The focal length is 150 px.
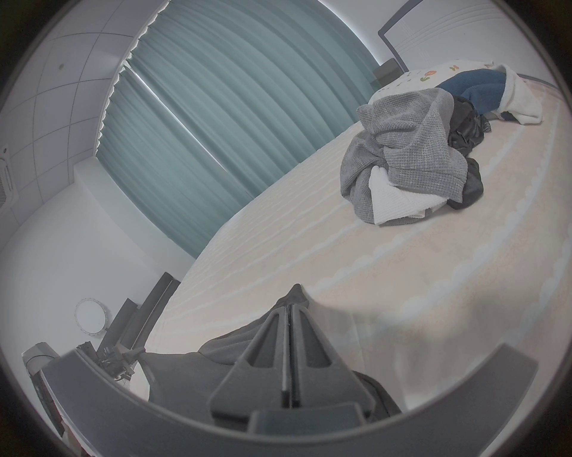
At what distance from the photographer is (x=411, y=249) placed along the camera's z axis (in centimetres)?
14.1

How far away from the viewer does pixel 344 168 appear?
10.90 inches

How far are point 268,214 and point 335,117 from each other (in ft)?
3.702

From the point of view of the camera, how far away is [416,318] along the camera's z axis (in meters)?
0.095

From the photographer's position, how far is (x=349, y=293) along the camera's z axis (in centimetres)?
16.1

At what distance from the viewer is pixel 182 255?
2200mm

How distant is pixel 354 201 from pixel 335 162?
360 millimetres

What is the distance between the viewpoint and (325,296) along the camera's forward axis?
0.180 metres

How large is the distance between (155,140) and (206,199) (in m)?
0.931

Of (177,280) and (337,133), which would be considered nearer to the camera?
(337,133)

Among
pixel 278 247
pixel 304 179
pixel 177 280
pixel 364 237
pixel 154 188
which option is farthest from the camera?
pixel 177 280

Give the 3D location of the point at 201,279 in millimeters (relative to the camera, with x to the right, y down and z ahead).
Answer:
(-375, 227, 618)

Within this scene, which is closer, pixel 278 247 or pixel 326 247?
pixel 326 247

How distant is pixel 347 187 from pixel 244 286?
11.90 inches

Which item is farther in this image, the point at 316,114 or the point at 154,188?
the point at 154,188

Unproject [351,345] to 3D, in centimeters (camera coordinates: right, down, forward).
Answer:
(6.3, 11.1, 11.7)

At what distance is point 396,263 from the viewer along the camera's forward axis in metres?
0.144

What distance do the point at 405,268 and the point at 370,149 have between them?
19.0 centimetres

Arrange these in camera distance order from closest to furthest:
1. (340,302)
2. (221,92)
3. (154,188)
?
(340,302), (221,92), (154,188)

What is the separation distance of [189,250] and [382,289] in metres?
2.682

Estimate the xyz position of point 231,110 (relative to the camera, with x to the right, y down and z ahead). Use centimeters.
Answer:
(-48.2, -105.8, 112.3)

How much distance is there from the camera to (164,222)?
192.6 centimetres

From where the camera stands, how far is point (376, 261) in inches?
6.51
